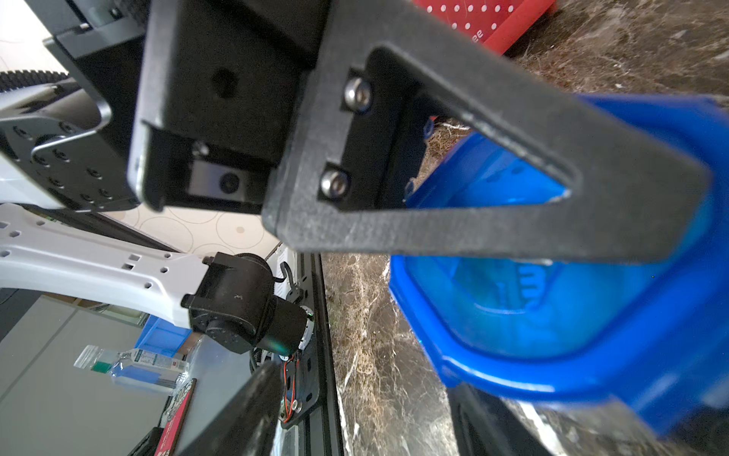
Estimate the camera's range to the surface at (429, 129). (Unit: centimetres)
roughly 9.1 cm
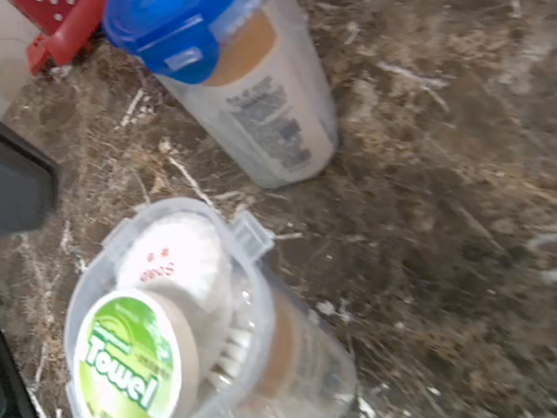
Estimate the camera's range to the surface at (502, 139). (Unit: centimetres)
roughly 26.5 cm
